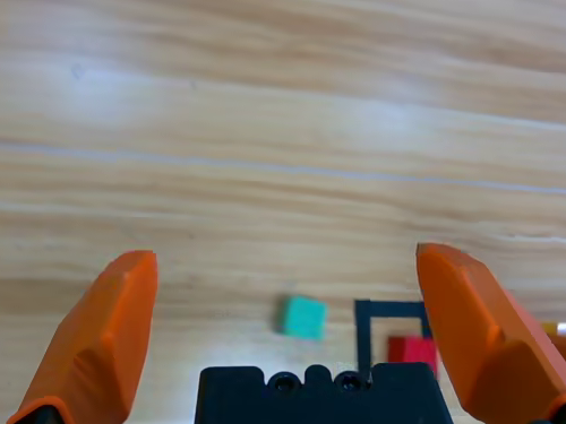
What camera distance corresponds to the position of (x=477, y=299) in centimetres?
10.1

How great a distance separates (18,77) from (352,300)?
17.72 inches

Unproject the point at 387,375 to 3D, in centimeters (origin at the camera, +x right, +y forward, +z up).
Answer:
(1.8, 7.8, -2.9)

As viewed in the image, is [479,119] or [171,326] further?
[479,119]

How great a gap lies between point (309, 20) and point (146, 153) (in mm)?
279

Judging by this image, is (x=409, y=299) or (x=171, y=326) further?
(x=409, y=299)

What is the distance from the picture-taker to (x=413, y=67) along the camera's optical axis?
615mm

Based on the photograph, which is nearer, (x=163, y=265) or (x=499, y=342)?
(x=499, y=342)

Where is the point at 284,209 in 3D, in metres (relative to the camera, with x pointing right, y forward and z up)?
(0.001, 0.519, 0.002)

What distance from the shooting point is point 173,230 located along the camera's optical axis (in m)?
0.48

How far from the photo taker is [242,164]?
1.711ft

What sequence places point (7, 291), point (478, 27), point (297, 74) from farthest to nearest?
1. point (478, 27)
2. point (297, 74)
3. point (7, 291)

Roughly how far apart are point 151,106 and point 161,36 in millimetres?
94

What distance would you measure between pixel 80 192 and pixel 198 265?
0.487 ft

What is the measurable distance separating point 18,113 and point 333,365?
1.449 feet

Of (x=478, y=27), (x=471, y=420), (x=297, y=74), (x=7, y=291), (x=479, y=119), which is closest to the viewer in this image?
(x=7, y=291)

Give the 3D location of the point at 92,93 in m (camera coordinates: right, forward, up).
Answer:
(-0.216, 0.501, 0.135)

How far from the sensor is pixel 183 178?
19.71 inches

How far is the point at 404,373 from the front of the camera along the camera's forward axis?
78mm

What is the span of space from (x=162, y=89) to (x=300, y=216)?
0.719 ft

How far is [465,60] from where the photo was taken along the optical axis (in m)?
0.64

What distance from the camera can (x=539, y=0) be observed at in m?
0.70

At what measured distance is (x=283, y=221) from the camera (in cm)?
51.5
